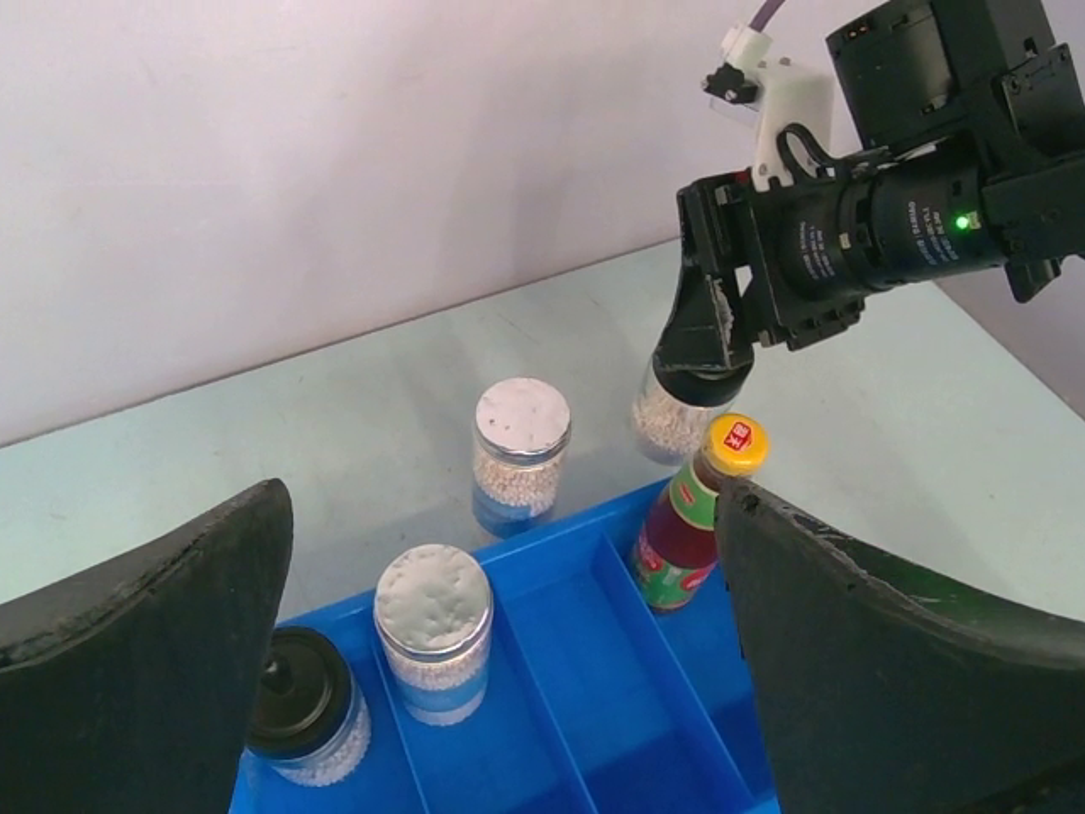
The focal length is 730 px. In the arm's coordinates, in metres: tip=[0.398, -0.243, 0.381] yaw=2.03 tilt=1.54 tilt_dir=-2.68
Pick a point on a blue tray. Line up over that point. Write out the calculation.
Blue tray: at (609, 728)
Going straight down, the gripper lands at: (470, 807)
Error right in the image ≈ 0.087 m
Error up in the image ≈ 0.046 m
Image right, in the arm's axes = (cos(yaw), sin(yaw)) = (cos(2.03), sin(2.03)) = (-0.443, 0.896)
Image up, in the arm's axes = (-sin(yaw), cos(yaw)) = (-0.896, -0.443)
Move = error right × image right + error up × image up = 0.087 × (-0.443, 0.896) + 0.046 × (-0.896, -0.443) = (-0.080, 0.058) m
Goal = tip + move = (0.398, -0.243) + (-0.080, 0.058) = (0.318, -0.185) m
Length of the move = √((-0.080)² + 0.058²) = 0.099 m
Lined up before moving (within 0.02 m)? 0.099 ≥ 0.02, so no
